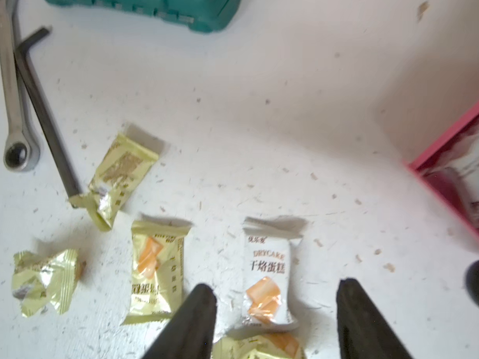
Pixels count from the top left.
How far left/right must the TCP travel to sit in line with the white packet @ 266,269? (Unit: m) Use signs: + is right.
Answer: -0.004
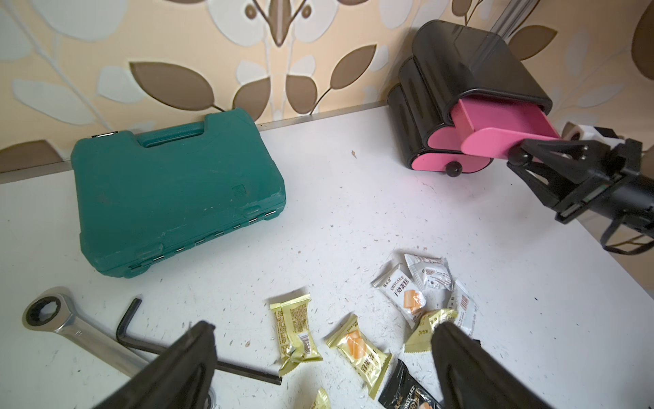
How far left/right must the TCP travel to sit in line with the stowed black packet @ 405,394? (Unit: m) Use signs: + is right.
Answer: +0.100
